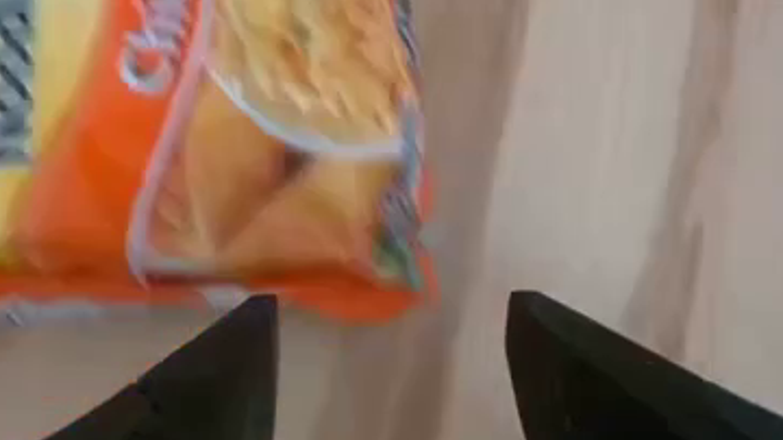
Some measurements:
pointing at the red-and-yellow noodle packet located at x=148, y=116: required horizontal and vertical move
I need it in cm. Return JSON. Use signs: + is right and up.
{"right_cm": -4.1, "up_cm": 2.7}
